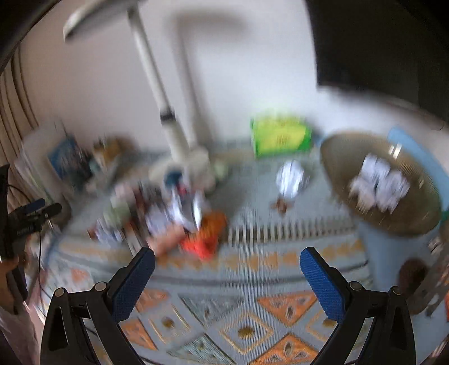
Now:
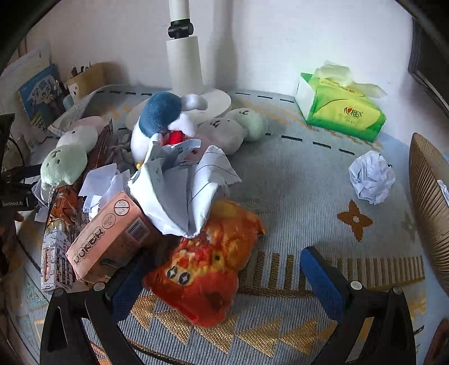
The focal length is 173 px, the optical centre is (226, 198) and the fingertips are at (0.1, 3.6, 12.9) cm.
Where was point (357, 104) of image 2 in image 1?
[285, 133]
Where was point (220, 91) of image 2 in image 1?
[201, 148]
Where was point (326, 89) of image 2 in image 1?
[263, 130]
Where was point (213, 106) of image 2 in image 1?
[198, 161]
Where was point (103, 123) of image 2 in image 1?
[134, 183]
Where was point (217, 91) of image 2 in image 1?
[199, 148]
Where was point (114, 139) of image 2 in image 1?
[146, 192]
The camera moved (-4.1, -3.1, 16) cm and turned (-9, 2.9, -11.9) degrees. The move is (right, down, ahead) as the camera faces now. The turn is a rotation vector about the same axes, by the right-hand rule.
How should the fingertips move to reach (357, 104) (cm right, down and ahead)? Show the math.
Same point in image 1: (285, 133)
Lens distortion: too large to triangulate
Depth by eye ≈ 16.2 cm
Right of the camera ≈ 18.1 cm
Down from the camera ≈ -13.0 cm
Offset = (right, down, depth) − fingertips = (18.1, -13.0, 16.2) − (0.1, 3.6, 12.9) = (18.0, -16.6, 3.3) cm
If I closed now, would that point be between the fingertips? no
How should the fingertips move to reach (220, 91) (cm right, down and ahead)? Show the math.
Same point in image 1: (201, 148)
Lens distortion: too large to triangulate
Depth by eye ≈ 23.9 cm
Right of the camera ≈ -1.0 cm
Down from the camera ≈ -17.1 cm
Offset = (right, down, depth) − fingertips = (-1.0, -17.1, 23.9) − (0.1, 3.6, 12.9) = (-1.1, -20.7, 11.0) cm
If I closed now, would that point be between the fingertips? no
